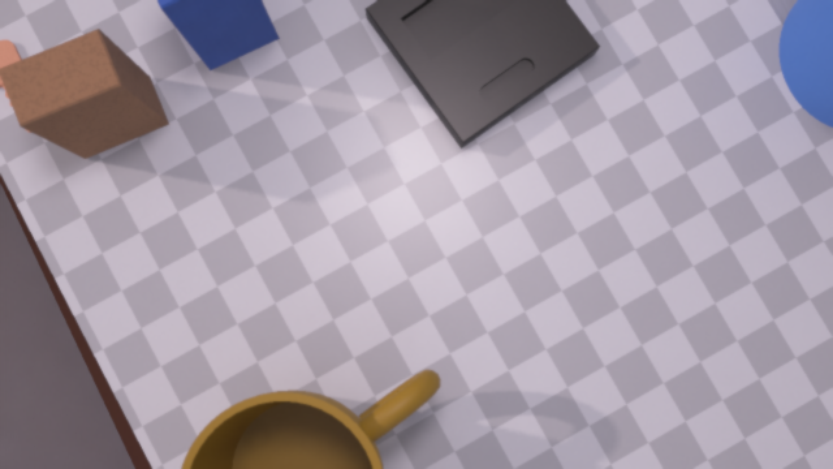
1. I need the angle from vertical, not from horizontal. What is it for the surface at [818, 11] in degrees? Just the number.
2
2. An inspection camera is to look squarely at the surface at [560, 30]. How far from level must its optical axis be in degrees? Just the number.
90
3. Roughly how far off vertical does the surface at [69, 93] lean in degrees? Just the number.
90
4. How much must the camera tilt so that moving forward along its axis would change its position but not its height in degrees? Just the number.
84
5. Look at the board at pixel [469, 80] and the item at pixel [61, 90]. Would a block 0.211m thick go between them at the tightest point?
nope
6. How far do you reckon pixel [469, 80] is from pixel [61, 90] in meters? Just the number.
0.168
